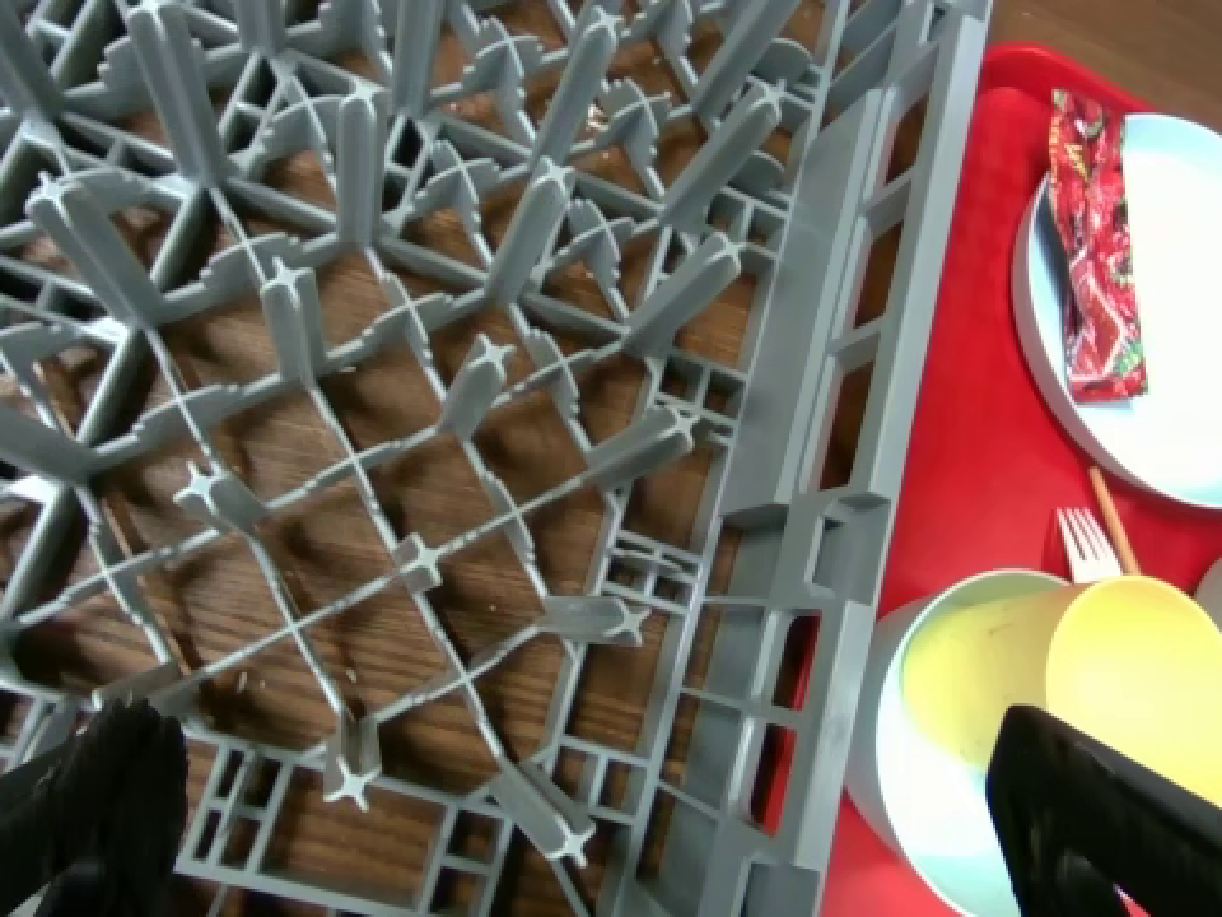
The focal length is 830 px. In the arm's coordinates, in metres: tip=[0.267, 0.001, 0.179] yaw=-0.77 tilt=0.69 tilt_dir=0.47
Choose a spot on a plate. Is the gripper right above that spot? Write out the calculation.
Plate: at (1215, 441)
Going straight down, the gripper lands at: (436, 664)
Offset right in the picture ≈ 0.352 m
Offset up in the picture ≈ 0.097 m
Picture right, in the arm's axes = (cos(yaw), sin(yaw)) = (cos(-0.77), sin(-0.77)) = (0.718, -0.696)
Picture up, in the arm's axes = (-sin(yaw), cos(yaw)) = (0.696, 0.718)
Move = offset right × picture right + offset up × picture up = 0.352 × (0.718, -0.696) + 0.097 × (0.696, 0.718) = (0.320, -0.175) m
Goal = tip + move = (0.267, 0.001) + (0.320, -0.175) = (0.587, -0.174) m
Distance to move = √(0.320² + (-0.175)²) = 0.365 m
Lined up (within 0.02 m)? 0.365 ≥ 0.02, so no
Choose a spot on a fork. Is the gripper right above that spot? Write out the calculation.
Fork: at (1090, 559)
Going straight down, the gripper lands at: (436, 664)
Offset right in the picture ≈ 0.271 m
Offset up in the picture ≈ 0.041 m
Picture right, in the arm's axes = (cos(yaw), sin(yaw)) = (cos(-0.77), sin(-0.77)) = (0.718, -0.696)
Picture up, in the arm's axes = (-sin(yaw), cos(yaw)) = (0.696, 0.718)
Move = offset right × picture right + offset up × picture up = 0.271 × (0.718, -0.696) + 0.041 × (0.696, 0.718) = (0.223, -0.159) m
Goal = tip + move = (0.267, 0.001) + (0.223, -0.159) = (0.490, -0.158) m
Distance to move = √(0.223² + (-0.159)²) = 0.274 m
Lined up (within 0.02 m)? 0.274 ≥ 0.02, so no
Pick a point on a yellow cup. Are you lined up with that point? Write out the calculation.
Yellow cup: at (1108, 653)
Going straight down, the gripper lands at: (436, 664)
Offset right in the picture ≈ 0.191 m
Offset up in the picture ≈ 0.006 m
Picture right, in the arm's axes = (cos(yaw), sin(yaw)) = (cos(-0.77), sin(-0.77)) = (0.718, -0.696)
Picture up, in the arm's axes = (-sin(yaw), cos(yaw)) = (0.696, 0.718)
Move = offset right × picture right + offset up × picture up = 0.191 × (0.718, -0.696) + 0.006 × (0.696, 0.718) = (0.141, -0.129) m
Goal = tip + move = (0.267, 0.001) + (0.141, -0.129) = (0.408, -0.128) m
Distance to move = √(0.141² + (-0.129)²) = 0.191 m
Lined up (within 0.02 m)? 0.191 ≥ 0.02, so no
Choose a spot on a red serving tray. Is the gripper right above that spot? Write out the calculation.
Red serving tray: at (996, 462)
Going straight down, the gripper lands at: (436, 664)
Offset right in the picture ≈ 0.233 m
Offset up in the picture ≈ 0.082 m
Picture right, in the arm's axes = (cos(yaw), sin(yaw)) = (cos(-0.77), sin(-0.77)) = (0.718, -0.696)
Picture up, in the arm's axes = (-sin(yaw), cos(yaw)) = (0.696, 0.718)
Move = offset right × picture right + offset up × picture up = 0.233 × (0.718, -0.696) + 0.082 × (0.696, 0.718) = (0.224, -0.103) m
Goal = tip + move = (0.267, 0.001) + (0.224, -0.103) = (0.491, -0.102) m
Distance to move = √(0.224² + (-0.103)²) = 0.247 m
Lined up (within 0.02 m)? 0.247 ≥ 0.02, so no
